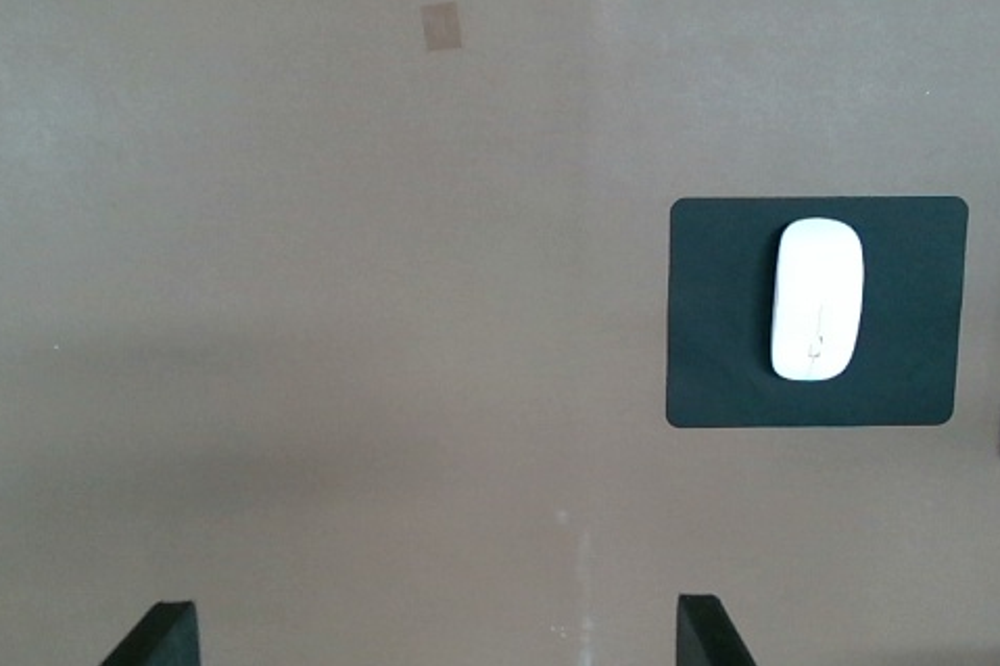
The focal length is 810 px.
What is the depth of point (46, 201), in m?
0.551
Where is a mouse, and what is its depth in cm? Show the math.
Pixel: (817, 272)
Opposite edges: (812, 380), (824, 217)
Span in pixels = sqrt((824 - 812)**2 + (380 - 217)**2) = 163 px
Physical span ~ 11.2 cm
Depth = focal length * physical span / span in pixels = 810 * 11.2 / 163 = 55.7 cm
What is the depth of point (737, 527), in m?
0.588
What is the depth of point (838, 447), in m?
0.580
